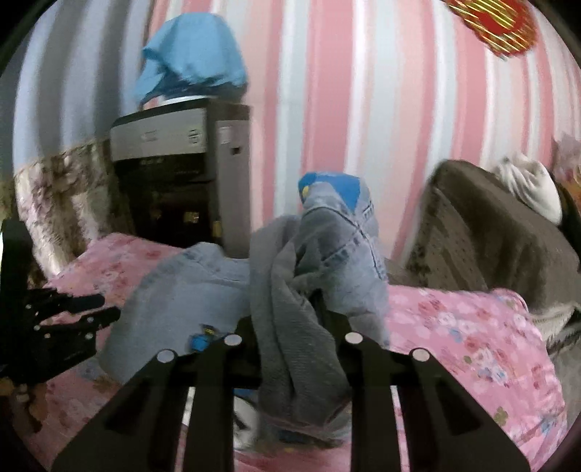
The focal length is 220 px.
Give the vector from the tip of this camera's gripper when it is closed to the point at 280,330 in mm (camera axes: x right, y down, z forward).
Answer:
(-5, 1, -43)

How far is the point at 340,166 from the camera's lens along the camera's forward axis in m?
0.71

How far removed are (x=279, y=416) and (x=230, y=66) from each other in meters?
0.70

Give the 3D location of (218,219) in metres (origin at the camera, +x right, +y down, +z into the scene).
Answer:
(-0.189, -0.049, 0.558)

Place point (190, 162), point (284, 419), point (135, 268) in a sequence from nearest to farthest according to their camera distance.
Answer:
point (284, 419)
point (135, 268)
point (190, 162)

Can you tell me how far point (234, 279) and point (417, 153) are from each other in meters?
0.69

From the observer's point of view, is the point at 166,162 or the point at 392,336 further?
the point at 166,162

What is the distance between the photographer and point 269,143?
0.71 meters

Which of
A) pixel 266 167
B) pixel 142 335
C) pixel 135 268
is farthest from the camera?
pixel 266 167

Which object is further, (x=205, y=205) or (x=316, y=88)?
(x=316, y=88)

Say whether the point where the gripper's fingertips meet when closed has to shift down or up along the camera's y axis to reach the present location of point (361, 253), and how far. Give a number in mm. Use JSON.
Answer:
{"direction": "up", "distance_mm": 28}

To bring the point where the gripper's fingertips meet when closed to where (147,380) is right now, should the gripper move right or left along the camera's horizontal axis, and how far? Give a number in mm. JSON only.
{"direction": "left", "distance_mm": 47}

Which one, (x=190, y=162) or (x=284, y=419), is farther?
(x=190, y=162)

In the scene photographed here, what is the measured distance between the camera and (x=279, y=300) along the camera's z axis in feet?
0.32

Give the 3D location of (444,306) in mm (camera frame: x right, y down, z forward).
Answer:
(255, 113, 296)

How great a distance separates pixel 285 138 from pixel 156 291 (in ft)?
2.05

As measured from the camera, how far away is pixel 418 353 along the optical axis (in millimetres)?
65

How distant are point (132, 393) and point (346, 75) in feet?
2.59

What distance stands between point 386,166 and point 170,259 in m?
0.68

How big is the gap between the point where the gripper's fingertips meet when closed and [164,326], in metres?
0.17

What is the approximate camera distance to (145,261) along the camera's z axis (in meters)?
0.36

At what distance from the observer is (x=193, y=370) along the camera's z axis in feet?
0.21

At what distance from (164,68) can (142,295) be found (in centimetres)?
60.7

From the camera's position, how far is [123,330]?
0.600ft

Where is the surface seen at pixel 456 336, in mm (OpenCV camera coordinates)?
(245, 145, 240)

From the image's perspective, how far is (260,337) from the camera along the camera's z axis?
8.6 cm

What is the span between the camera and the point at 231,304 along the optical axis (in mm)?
249
